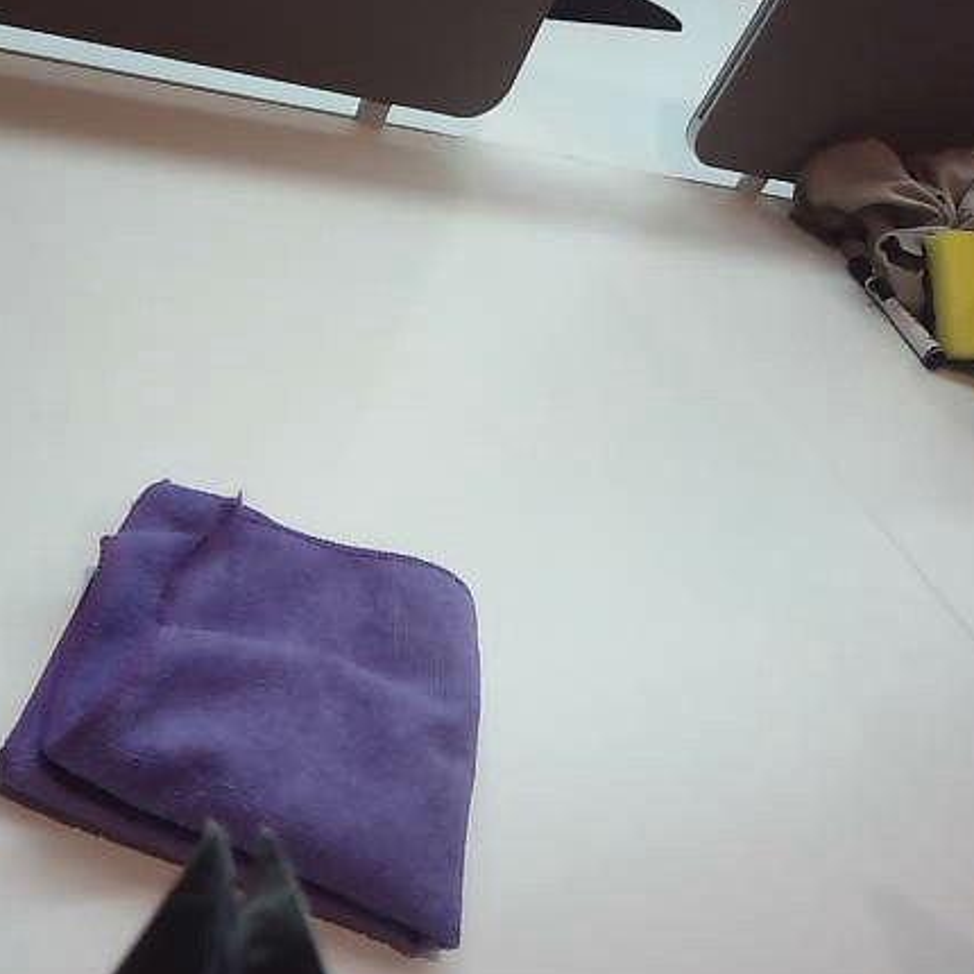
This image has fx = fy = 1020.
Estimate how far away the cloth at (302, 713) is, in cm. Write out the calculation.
True size ≈ 14.8 cm
Edges: (72, 625), (471, 778)
Apparent size = √((471 - 72)² + (778 - 625)²) = 427 px
Distance = focal length · true size / apparent size = 1020 · 14.8 / 427 = 35.4 cm
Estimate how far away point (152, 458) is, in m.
0.451
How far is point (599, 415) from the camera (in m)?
0.600
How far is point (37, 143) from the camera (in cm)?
60.5
